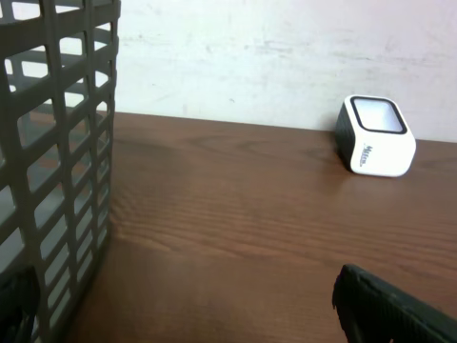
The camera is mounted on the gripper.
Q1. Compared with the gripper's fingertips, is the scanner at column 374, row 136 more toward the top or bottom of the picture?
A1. The scanner at column 374, row 136 is nearer the top of the picture than the gripper's fingertips.

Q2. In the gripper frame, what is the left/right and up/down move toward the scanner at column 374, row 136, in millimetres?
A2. It's 271 mm to the right and 76 mm down in the gripper's frame.

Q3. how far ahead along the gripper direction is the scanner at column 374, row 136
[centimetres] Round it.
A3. 35 cm in the pointing direction.

